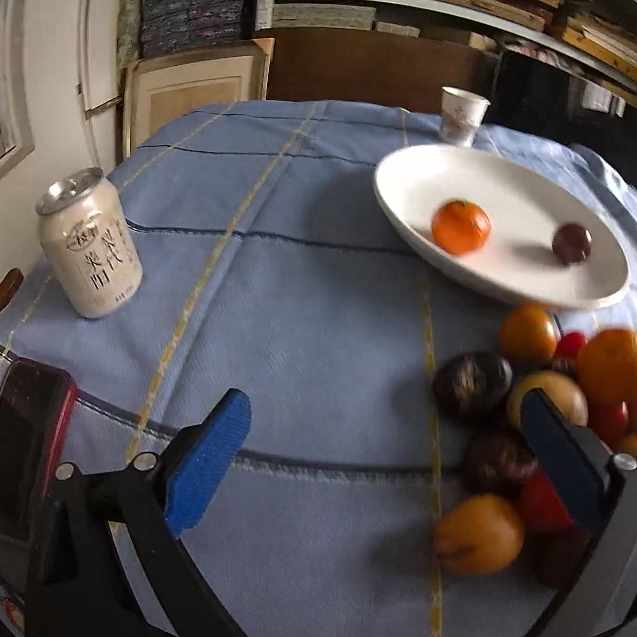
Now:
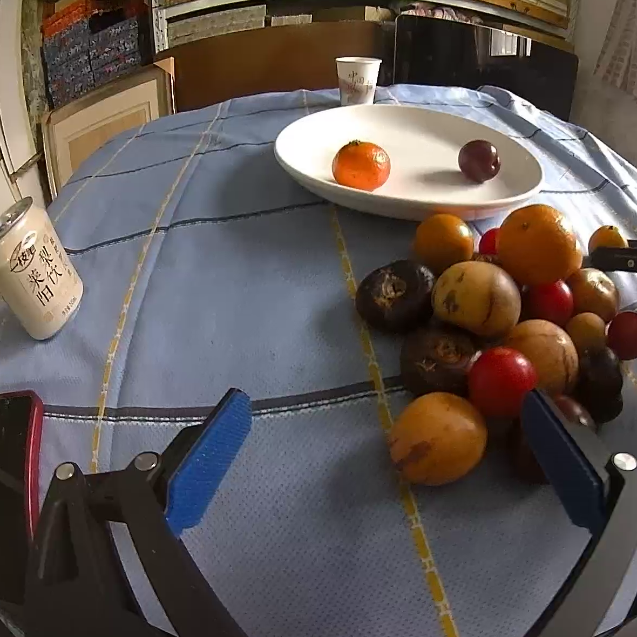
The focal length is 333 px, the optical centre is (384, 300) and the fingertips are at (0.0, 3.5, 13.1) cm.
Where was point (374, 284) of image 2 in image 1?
[456, 371]
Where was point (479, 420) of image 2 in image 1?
[521, 530]
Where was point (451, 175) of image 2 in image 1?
[542, 252]
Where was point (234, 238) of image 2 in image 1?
[316, 269]
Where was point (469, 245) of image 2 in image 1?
[552, 346]
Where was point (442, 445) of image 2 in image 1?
[486, 549]
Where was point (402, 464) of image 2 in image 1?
[443, 556]
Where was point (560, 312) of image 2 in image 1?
[614, 431]
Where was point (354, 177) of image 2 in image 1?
[452, 239]
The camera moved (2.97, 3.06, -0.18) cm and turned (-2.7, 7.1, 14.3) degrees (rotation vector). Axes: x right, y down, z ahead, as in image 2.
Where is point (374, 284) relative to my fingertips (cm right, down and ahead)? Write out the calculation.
In image 1: (456, 371)
Lens distortion: small
Without the rotation = (456, 371) rotated by (2.7, -7.1, -14.3) degrees = (427, 339)
Parallax in y = 339 − 284 = 55 px
Pixels from centre = 339 − 300 = 39 px
Depth = (focal length × move down − pixels from centre × move ahead) ÷ parallax = (333 × 3.06 − 39 × (-0.18)) ÷ 55 = (1018.98 − (-7.02)) ÷ 55 = 1026 ÷ 55 = 18.7 cm
Right of the camera = (x − centre x) × depth ÷ focal length = (374 − 384) × 18.7 ÷ 333 = -0.6 cm
Down from the camera = (y − centre y) × depth ÷ focal length = (284 − 300) × 18.7 ÷ 333 = -0.9 cm
Offset = (right, down, depth) − fingertips = (-0.6, -0.9, 18.7) − (0.0, 3.5, 13.1) = (-0.6, -4.4, 5.6) cm
Would closing now pinch that exact spot? no
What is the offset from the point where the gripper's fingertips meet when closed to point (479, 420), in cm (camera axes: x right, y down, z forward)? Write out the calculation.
In image 1: (521, 530)
Lens distortion: too large to triangulate
Depth ≈ 12.4 cm
Right of the camera ≈ 3.8 cm
Down from the camera ≈ 4.8 cm
Offset = (right, down, depth) − fingertips = (3.8, 4.8, 12.4) − (0.0, 3.5, 13.1) = (3.8, 1.3, -0.7) cm
Would closing now pinch that exact spot? maybe
